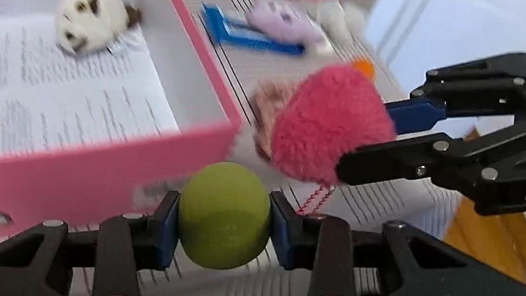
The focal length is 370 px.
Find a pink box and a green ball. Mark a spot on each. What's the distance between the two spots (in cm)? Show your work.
Pink box: pixel (2, 195), depth ≈ 19.1 cm
Green ball: pixel (223, 204), depth ≈ 13.1 cm
Gap across the image ≈ 13.5 cm
Depth gap = 19.1 − 13.1 = 6.0 cm
Distance = √(gap across the image² + depth gap²) = √(13.5² + 6.0²) = 14.8 cm
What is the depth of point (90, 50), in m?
0.369
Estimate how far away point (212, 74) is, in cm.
26.1
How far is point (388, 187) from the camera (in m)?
0.374
